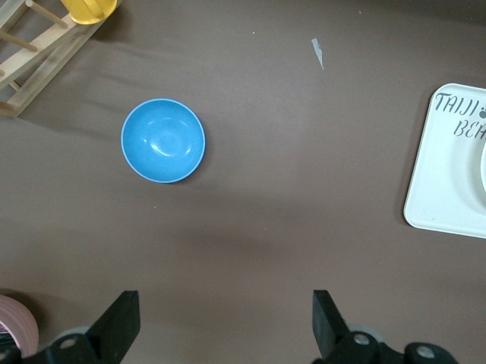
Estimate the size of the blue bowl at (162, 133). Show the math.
Actual size ≈ 13.7 cm
Opposite edges: (162, 98), (162, 182)
Apparent size = 182 - 98 = 84 px
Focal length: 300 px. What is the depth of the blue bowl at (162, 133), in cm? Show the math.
Distance from the camera = focal length × actual size / apparent size = 300 × 13.7 / 84 = 48.9 cm
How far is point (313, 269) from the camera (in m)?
0.57
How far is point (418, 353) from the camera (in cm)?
9.3
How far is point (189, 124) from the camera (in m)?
0.50
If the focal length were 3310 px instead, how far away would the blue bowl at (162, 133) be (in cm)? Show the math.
Distance from the camera = focal length × actual size / apparent size = 3310 × 13.7 / 84 = 539.8 cm
